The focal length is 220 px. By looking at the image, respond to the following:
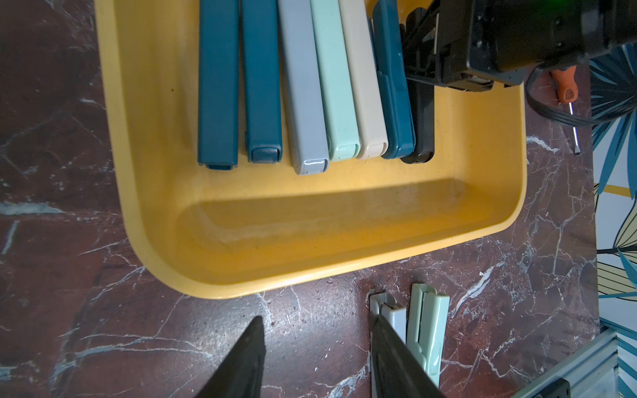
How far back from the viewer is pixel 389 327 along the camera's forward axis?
0.083 meters

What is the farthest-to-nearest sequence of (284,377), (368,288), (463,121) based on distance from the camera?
1. (463,121)
2. (368,288)
3. (284,377)

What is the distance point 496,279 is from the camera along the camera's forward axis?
0.336m

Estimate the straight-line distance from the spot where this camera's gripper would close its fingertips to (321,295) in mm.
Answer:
143

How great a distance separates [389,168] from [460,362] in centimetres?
27.6

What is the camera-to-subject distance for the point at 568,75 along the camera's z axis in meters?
0.372

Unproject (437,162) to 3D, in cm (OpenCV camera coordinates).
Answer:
(15.4, -4.3, 28.6)

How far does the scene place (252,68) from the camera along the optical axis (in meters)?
0.168

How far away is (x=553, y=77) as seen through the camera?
0.386 meters

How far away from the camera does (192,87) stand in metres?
0.183

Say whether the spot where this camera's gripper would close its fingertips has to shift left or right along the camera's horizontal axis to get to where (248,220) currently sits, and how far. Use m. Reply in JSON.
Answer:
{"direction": "left", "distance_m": 0.061}

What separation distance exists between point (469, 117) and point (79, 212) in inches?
15.74

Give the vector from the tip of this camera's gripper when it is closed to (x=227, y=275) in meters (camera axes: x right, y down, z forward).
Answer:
(-0.057, -0.005, 0.046)

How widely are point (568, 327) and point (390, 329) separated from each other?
1.911ft

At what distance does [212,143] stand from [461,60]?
18.8 cm

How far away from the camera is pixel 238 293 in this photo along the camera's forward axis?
13.3 cm

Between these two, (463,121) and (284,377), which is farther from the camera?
(463,121)

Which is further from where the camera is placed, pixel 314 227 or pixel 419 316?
pixel 419 316

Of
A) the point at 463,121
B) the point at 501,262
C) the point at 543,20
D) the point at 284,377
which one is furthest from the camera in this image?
the point at 501,262

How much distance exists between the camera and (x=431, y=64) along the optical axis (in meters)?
0.190

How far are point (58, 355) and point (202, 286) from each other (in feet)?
0.445

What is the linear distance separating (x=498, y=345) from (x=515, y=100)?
0.331 meters

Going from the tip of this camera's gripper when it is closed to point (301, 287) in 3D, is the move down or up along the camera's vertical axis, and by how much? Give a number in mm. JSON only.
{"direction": "down", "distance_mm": 33}

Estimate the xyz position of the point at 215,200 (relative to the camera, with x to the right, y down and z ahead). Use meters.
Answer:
(-0.087, 0.002, 0.191)

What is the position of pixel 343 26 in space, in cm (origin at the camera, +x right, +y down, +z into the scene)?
(2.3, -14.3, 19.8)

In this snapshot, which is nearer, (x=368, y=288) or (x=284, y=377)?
(x=284, y=377)

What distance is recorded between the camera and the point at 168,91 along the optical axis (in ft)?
0.567
